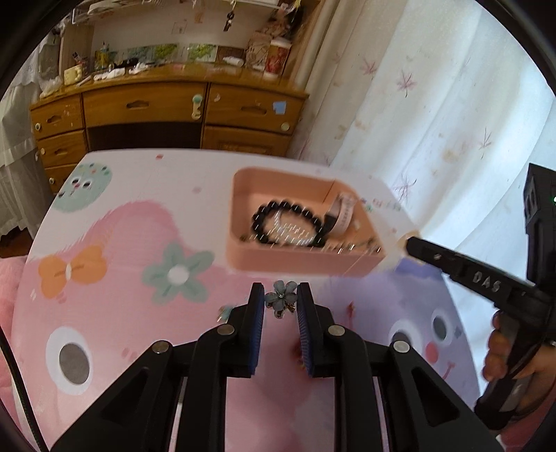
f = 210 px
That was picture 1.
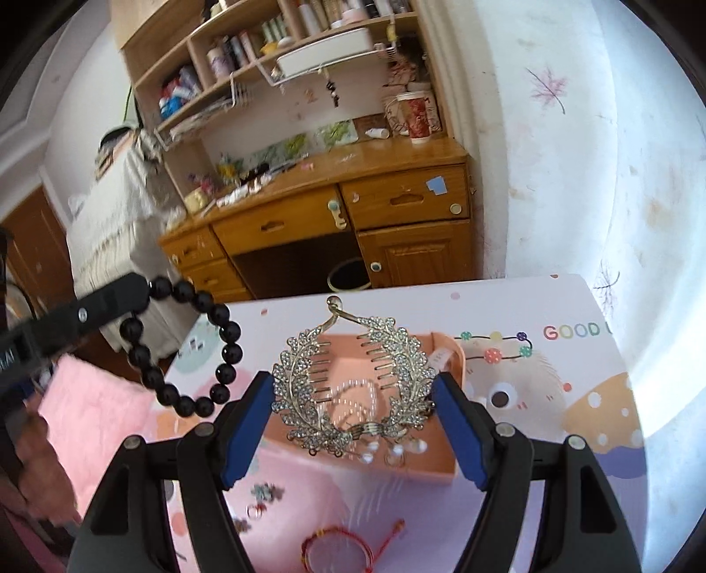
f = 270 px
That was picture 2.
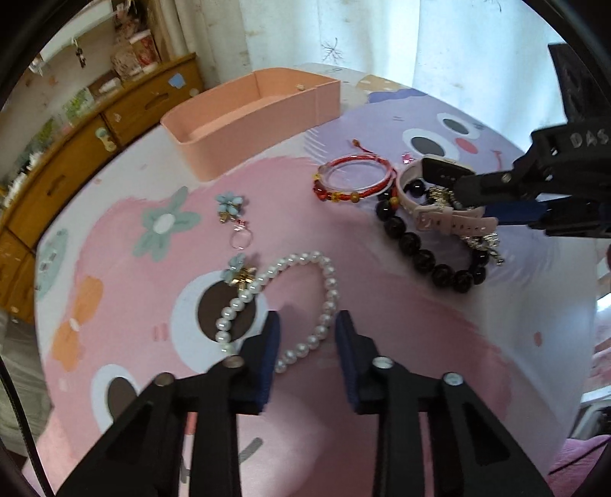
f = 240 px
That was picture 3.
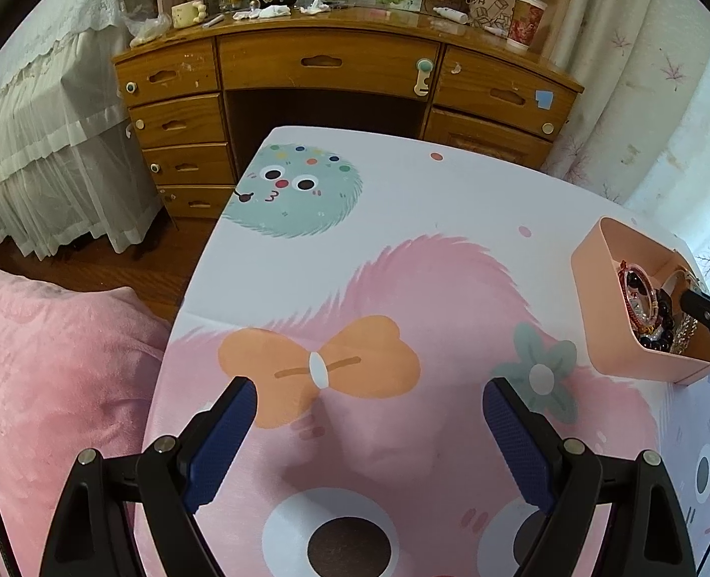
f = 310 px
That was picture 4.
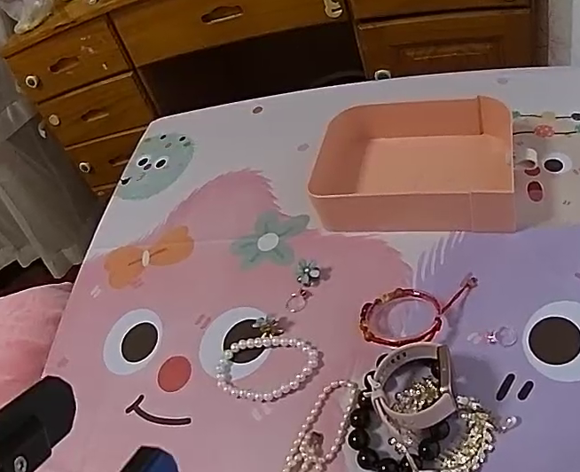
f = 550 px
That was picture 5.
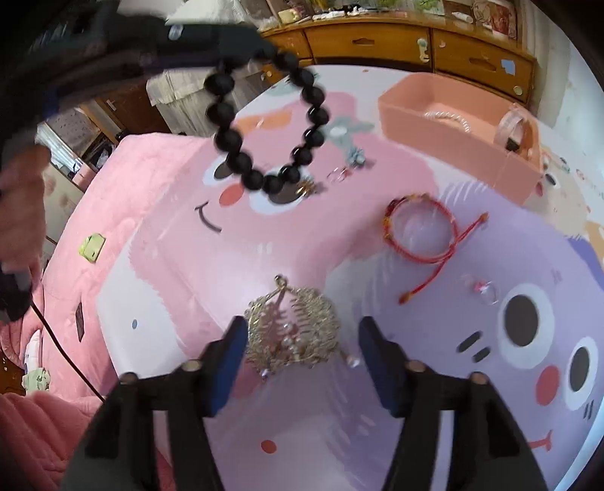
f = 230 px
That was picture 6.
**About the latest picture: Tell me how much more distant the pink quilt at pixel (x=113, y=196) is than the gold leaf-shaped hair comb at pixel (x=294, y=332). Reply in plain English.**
Around 58.9 cm, I think.

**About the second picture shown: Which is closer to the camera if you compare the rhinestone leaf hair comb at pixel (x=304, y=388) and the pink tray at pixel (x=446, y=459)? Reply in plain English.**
The rhinestone leaf hair comb is closer to the camera.

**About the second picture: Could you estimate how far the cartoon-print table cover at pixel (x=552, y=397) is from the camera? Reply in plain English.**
19.9 cm.

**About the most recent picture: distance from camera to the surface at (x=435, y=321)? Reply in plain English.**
Maybe 13.6 cm.

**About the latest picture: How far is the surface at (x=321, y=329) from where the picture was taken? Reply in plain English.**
It's 15.9 cm away.

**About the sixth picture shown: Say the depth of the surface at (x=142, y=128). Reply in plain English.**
Approximately 224.3 cm.

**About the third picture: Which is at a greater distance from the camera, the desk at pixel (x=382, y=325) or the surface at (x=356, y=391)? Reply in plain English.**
The desk at pixel (x=382, y=325) is the farther one.

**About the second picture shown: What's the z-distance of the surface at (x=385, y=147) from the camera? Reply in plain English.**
Somewhere near 76.2 cm.

